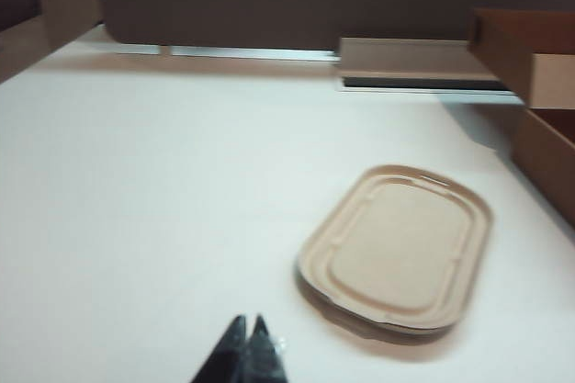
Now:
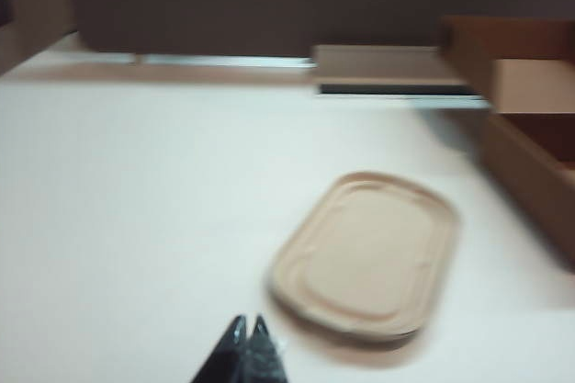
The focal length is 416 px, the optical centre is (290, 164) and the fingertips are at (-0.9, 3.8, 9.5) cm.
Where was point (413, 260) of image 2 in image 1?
[447, 254]
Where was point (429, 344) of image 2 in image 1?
[464, 340]
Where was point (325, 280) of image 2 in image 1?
[354, 272]
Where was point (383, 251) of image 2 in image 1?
[414, 244]
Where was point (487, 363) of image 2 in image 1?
[525, 362]
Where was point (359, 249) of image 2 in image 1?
[389, 242]
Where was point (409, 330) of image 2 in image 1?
[444, 324]
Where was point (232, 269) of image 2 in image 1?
[259, 259]
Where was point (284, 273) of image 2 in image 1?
[311, 264]
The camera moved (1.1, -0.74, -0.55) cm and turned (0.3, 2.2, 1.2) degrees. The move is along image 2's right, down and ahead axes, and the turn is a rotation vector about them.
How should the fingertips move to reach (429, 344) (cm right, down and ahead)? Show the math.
In image 1: (464, 340)
Lens distortion: small
With the camera's turn undone = (464, 340) rotated by (-0.3, -2.2, -1.2) degrees = (449, 336)
Parallax in x = 449 - 429 = 20 px
Pixels from centre = 449 - 290 = 159 px
Depth = (focal length * move right - pixels from centre * move ahead) / parallax = (416 * 1.1 - 159 * (-0.55)) / 20 = (457.6 - (-87.45)) / 20 = 545.05 / 20 = 27.3 cm
Right of the camera: about 9.0 cm
Down from the camera: about 11.7 cm
Offset = (right, down, depth) - fingertips = (9.0, 11.7, 27.3) - (-0.9, 3.8, 9.5) = (9.9, 7.9, 17.8) cm
Between the fingers? no
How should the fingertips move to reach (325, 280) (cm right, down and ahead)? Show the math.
In image 1: (354, 272)
Lens distortion: small
With the camera's turn undone = (354, 272) rotated by (-0.3, -2.2, -1.2) degrees = (340, 273)
Parallax in x = 340 - 325 = 15 px
Pixels from centre = 340 - 290 = 50 px
Depth = (focal length * move right - pixels from centre * move ahead) / parallax = (416 * 1.1 - 50 * (-0.55)) / 15 = (457.6 - (-27.5)) / 15 = 485.1 / 15 = 32.3 cm
Right of the camera = (x - centre x) * depth / focal length = (325 - 290) * 32.3 / 416 = 2.7 cm
Down from the camera = (y - centre y) * depth / focal length = (280 - 164) * 32.3 / 416 = 9.0 cm
Offset = (right, down, depth) - fingertips = (2.7, 9.0, 32.3) - (-0.9, 3.8, 9.5) = (3.6, 5.2, 22.8) cm
Between the fingers? no
